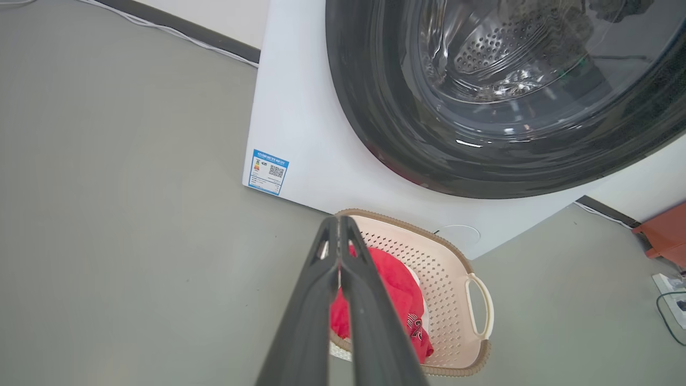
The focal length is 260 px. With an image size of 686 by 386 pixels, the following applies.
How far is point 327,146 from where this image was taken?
0.499 m

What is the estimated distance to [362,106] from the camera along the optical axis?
391 millimetres

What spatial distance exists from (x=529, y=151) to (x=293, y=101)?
0.385 metres

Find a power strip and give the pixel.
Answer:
(672, 292)

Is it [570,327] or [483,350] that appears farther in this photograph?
[570,327]

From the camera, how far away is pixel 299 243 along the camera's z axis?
59.2cm

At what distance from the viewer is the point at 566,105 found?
37.9 centimetres

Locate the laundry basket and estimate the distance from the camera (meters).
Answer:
[444,279], 0.548 meters

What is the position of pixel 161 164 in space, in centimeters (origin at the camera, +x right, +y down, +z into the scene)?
(-41.8, -4.6, 60.7)

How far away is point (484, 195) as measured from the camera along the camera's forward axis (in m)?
0.469

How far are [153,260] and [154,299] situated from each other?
7.5cm

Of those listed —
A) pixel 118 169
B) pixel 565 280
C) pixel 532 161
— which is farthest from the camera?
pixel 565 280

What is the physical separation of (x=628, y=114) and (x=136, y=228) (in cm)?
82.4

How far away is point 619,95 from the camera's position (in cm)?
33.7

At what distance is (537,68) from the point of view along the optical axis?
0.376 metres

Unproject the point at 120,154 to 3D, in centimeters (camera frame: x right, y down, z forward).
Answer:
(-50.5, -6.8, 59.1)

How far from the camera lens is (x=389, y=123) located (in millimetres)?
409

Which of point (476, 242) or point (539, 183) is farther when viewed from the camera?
point (476, 242)

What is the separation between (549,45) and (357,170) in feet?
1.162
